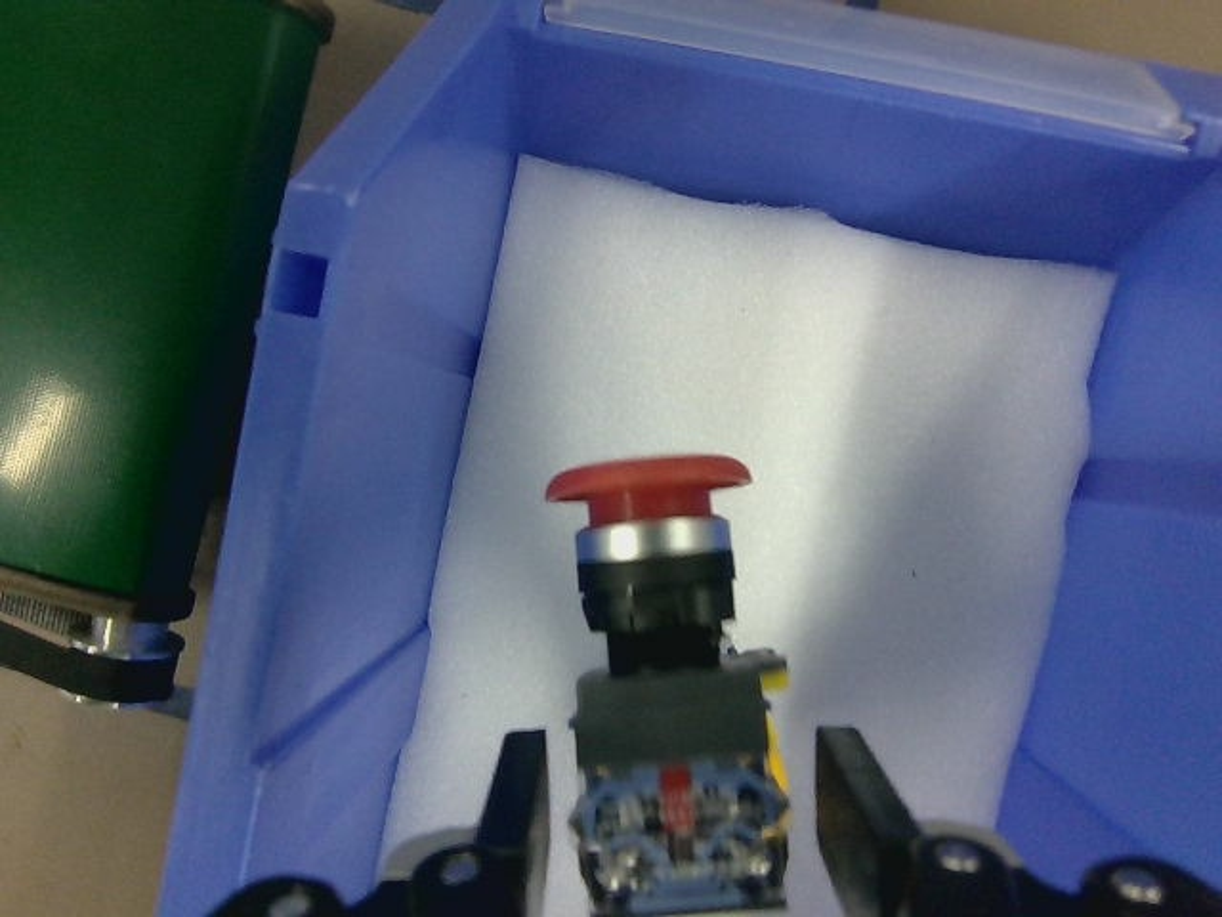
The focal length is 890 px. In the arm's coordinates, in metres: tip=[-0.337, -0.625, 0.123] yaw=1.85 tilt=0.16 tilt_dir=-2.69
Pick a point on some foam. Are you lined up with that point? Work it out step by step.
Foam: pixel (892, 383)
Going straight down, the gripper lands at: (680, 778)
Gap right in the picture ≈ 0.062 m
Gap up in the picture ≈ 0.080 m
Picture right, in the arm's axes = (cos(yaw), sin(yaw)) = (cos(1.85), sin(1.85)) = (-0.276, 0.961)
Picture up, in the arm's axes = (-sin(yaw), cos(yaw)) = (-0.961, -0.276)
Move = gap right · picture right + gap up · picture up = 0.062 · (-0.276, 0.961) + 0.080 · (-0.961, -0.276) = (-0.094, 0.038) m
New position = tip + move = (-0.337, -0.625) + (-0.094, 0.038) = (-0.431, -0.587) m
Distance to move = √((-0.094)² + 0.038²) = 0.101 m
Lined up (within 0.02 m)? 0.101 ≥ 0.02, so no
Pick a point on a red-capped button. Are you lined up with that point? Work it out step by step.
Red-capped button: pixel (669, 486)
Going straight down, the gripper lands at: (680, 778)
Gap right in the picture ≈ 0.000 m
Gap up in the picture ≈ 0.053 m
Picture right, in the arm's axes = (cos(yaw), sin(yaw)) = (cos(1.85), sin(1.85)) = (-0.276, 0.961)
Picture up, in the arm's axes = (-sin(yaw), cos(yaw)) = (-0.961, -0.276)
Move = gap right · picture right + gap up · picture up = 0.000 · (-0.276, 0.961) + 0.053 · (-0.961, -0.276) = (-0.051, -0.015) m
New position = tip + move = (-0.337, -0.625) + (-0.051, -0.015) = (-0.388, -0.640) m
Distance to move = √((-0.051)² + (-0.015)²) = 0.053 m
Lined up (within 0.02 m)? 0.053 ≥ 0.02, so no
